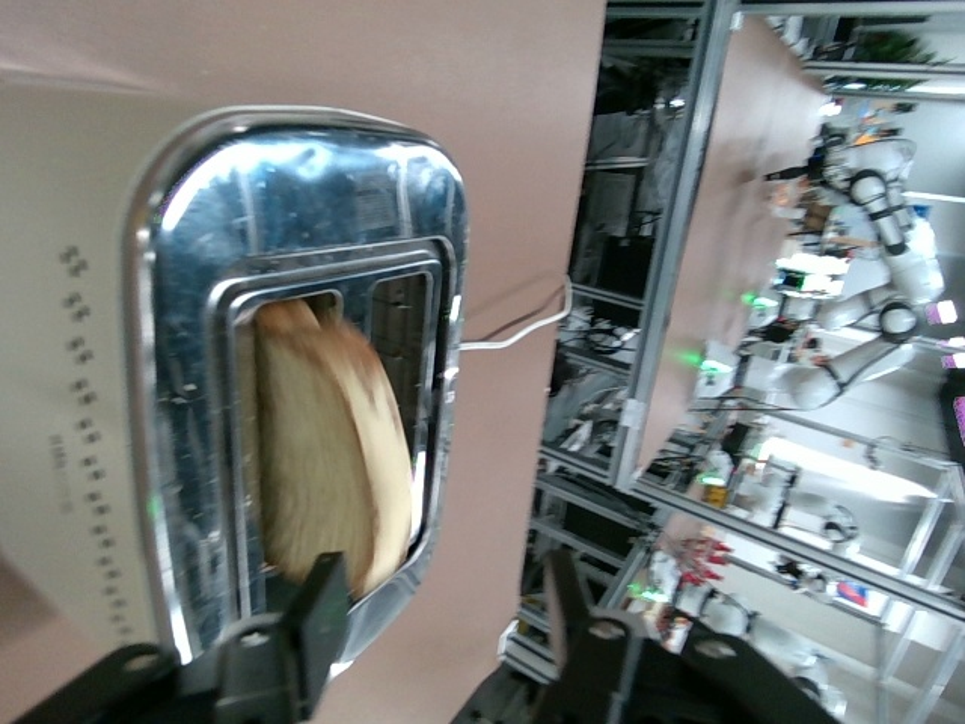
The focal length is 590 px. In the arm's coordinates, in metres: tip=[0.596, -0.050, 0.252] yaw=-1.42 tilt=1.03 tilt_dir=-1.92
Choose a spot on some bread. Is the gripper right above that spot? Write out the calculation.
Bread: at (336, 466)
Where the gripper would land: (265, 474)
Offset right in the image ≈ 0.011 m
Offset up in the image ≈ 0.007 m
Image right, in the arm's axes = (cos(yaw), sin(yaw)) = (cos(-1.42), sin(-1.42)) = (0.150, -0.989)
Image up, in the arm's axes = (-sin(yaw), cos(yaw)) = (0.989, 0.150)
Move = offset right · image right + offset up · image up = 0.011 · (0.150, -0.989) + 0.007 · (0.989, 0.150) = (0.009, -0.010) m
Target = tip + move = (0.596, -0.050) + (0.009, -0.010) = (0.605, -0.060) m
Length of the move = √(0.009² + (-0.010)²) = 0.013 m
Lined up (within 0.02 m)? 0.013 < 0.02, so yes
